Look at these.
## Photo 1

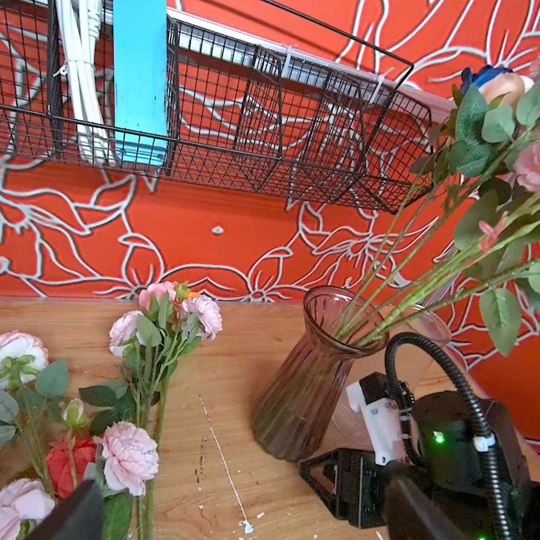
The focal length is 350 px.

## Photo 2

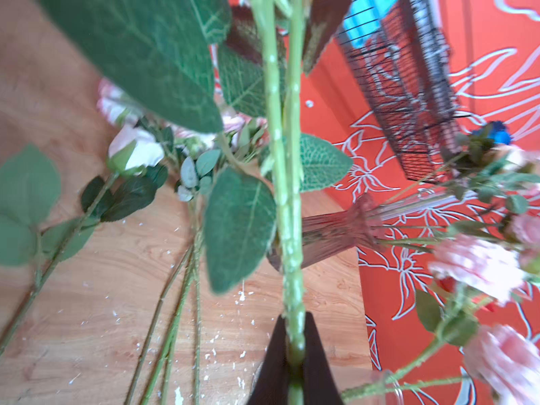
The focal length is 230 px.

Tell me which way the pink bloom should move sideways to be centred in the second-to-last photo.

right

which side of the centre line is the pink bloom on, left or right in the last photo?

right

